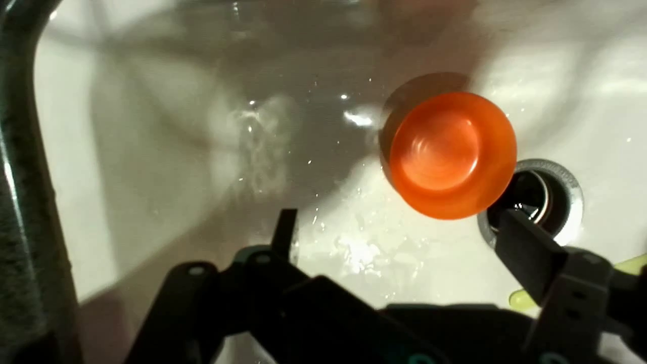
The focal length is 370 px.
Q1. For the orange bowl at x=452, y=153, is its width over 20 centimetres?
A1. No.

Q2. How far from the camera would you say the drain at x=568, y=202 is? (Unit: centimeters)
A2. About 39 centimetres from the camera.

Q3. How far do you reckon the orange bowl at x=452, y=153 is from the drain at x=568, y=202? (Unit: centimeters)
A3. About 13 centimetres apart.

